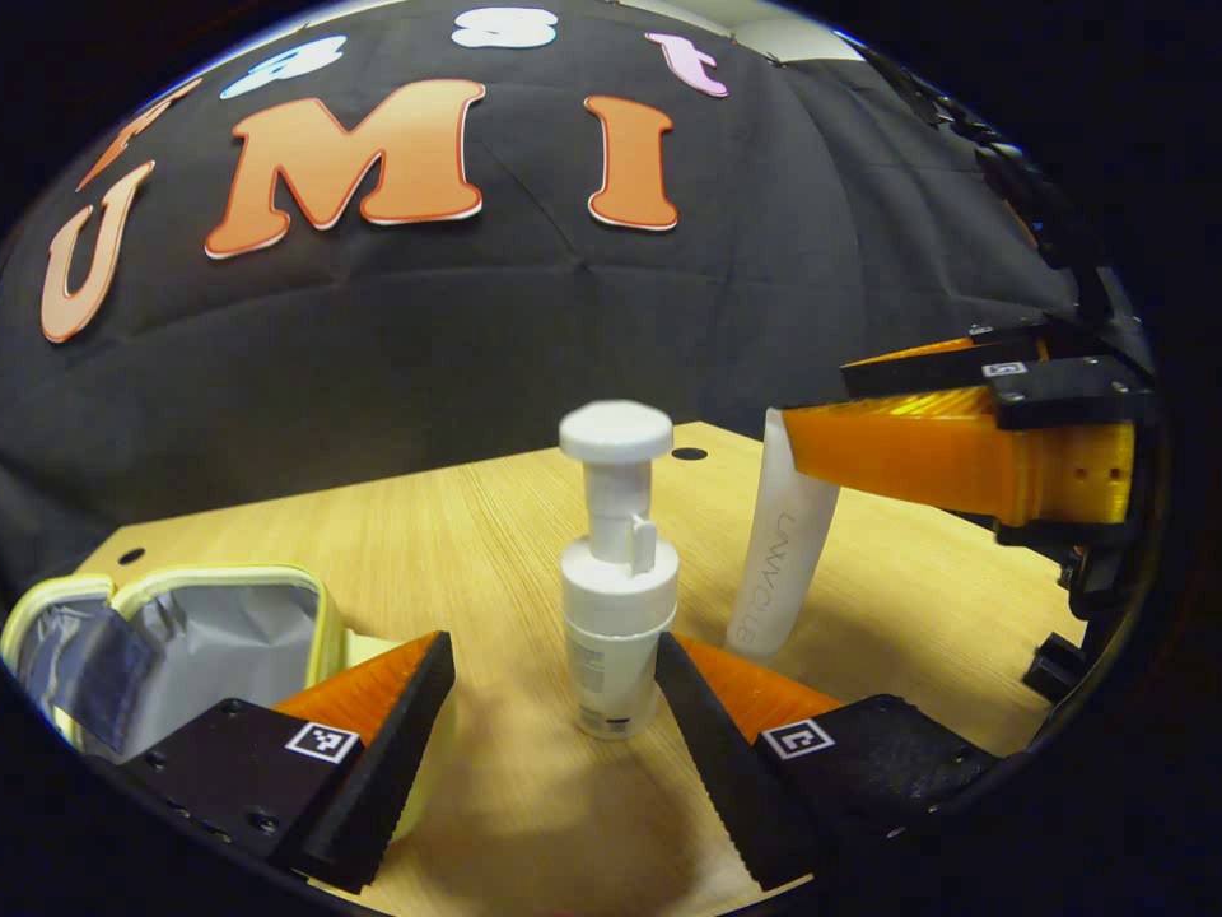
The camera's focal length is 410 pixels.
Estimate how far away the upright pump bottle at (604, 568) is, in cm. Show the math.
Real size ≈ 3.9 cm
Edge pixels: (562, 569), (677, 568)
Size in the image = sqrt((677 - 562)^2 + (569 - 568)^2) = 115 px
Distance = focal length * real size / size in the image = 410 * 3.9 / 115 = 13.9 cm
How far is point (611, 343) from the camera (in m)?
0.614
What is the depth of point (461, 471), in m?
0.612
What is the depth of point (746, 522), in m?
0.419
